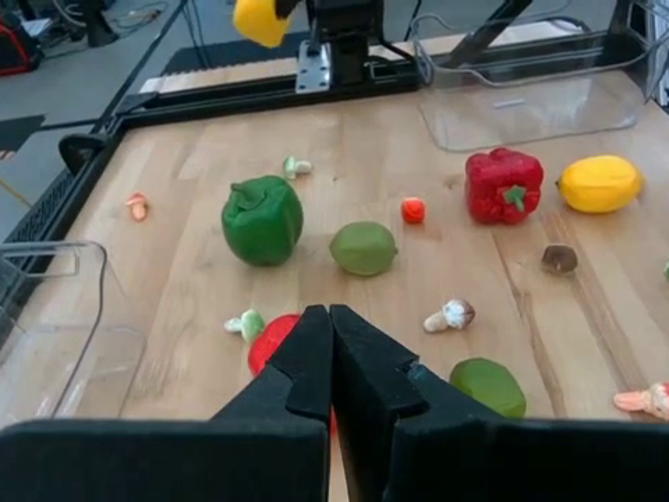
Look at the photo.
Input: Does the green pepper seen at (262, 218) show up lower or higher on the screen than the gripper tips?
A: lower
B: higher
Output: B
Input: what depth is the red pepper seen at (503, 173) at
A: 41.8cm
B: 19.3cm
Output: A
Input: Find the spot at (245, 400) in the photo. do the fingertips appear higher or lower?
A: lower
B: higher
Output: B
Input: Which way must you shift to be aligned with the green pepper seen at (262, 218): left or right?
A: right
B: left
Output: B
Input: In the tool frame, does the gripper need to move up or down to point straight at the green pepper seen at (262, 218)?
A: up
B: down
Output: B
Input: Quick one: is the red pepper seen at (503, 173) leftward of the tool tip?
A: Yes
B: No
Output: B
